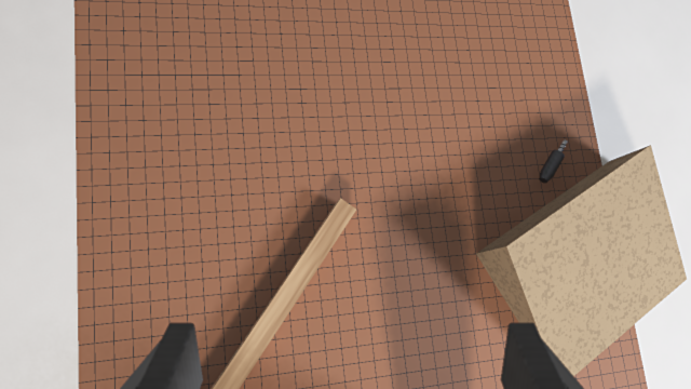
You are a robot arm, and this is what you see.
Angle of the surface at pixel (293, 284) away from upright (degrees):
89°
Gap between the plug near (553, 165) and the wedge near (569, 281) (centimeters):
1.4 cm
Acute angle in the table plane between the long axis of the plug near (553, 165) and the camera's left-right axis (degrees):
55°
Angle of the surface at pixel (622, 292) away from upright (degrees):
69°
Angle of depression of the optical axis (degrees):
71°
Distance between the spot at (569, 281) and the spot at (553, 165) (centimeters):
9.0 cm
